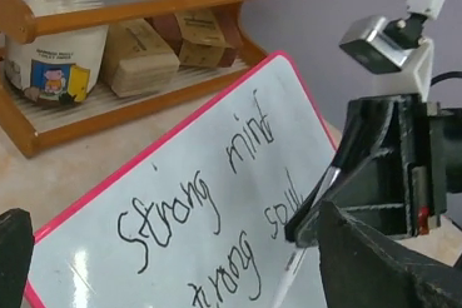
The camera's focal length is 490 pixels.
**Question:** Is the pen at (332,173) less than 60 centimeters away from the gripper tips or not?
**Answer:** Yes.

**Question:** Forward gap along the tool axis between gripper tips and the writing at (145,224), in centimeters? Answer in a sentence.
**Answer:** Only counting the approach direction, the writing at (145,224) is forward of the fingertip plane by 11.7 centimeters.

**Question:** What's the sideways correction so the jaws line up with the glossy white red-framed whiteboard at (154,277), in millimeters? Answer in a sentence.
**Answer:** Seen from the wrist camera, the glossy white red-framed whiteboard at (154,277) is offset from the fingertips by 12 millimeters left.

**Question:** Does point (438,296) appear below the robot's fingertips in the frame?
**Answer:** Yes.

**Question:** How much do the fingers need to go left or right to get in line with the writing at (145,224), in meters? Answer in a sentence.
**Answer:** In the left-right direction, the writing at (145,224) is displaced from the claw by 0.019 meters left.

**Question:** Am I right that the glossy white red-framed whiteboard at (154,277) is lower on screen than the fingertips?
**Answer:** Yes.

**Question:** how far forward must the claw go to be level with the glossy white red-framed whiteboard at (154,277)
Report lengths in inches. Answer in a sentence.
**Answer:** The forward distance from the fingertips along the approach axis to the glossy white red-framed whiteboard at (154,277) is 3.3 inches.

